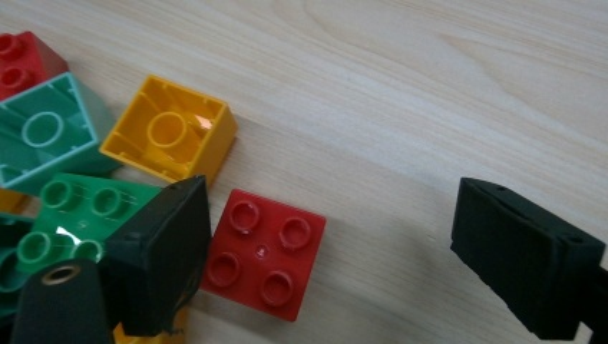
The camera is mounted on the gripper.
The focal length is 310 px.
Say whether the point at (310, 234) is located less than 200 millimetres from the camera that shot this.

Yep.

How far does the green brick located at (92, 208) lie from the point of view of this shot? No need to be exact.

Roughly 93 millimetres.

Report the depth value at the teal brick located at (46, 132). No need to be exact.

Roughly 110 millimetres.

